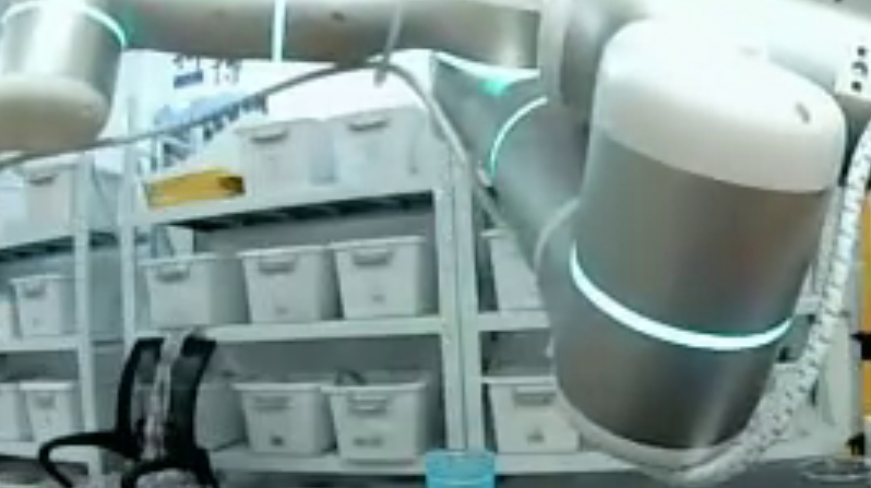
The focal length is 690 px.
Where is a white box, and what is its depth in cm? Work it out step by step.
Location: (381, 276)
Edge pixels: (338, 276), (433, 276)
Size in the image = 433 - 338 = 95 px
Physical size ≈ 29.0 cm
Distance = focal length × physical size / size in the image = 690 × 29.0 / 95 = 210.6 cm
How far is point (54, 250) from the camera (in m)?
2.570
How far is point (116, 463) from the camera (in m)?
2.250
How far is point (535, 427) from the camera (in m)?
1.966
